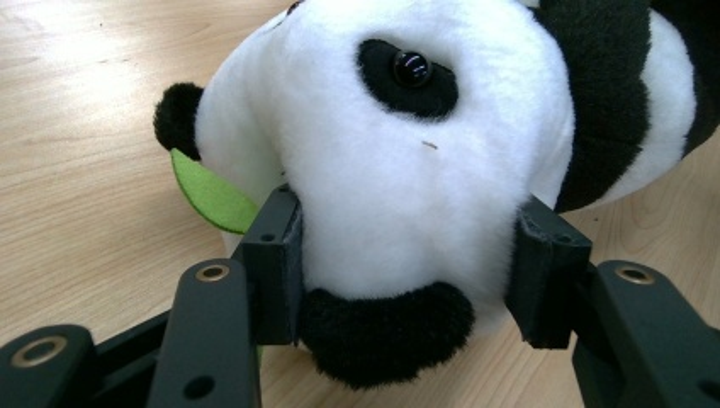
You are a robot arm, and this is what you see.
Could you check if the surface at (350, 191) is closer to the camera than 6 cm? no
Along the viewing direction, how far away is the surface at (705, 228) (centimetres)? 24.9
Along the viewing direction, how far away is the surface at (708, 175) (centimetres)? 29.6
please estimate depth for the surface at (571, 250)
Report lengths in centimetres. 6.7
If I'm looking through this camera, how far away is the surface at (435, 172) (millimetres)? 89
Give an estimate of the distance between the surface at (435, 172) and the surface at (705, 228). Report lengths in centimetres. 27.1
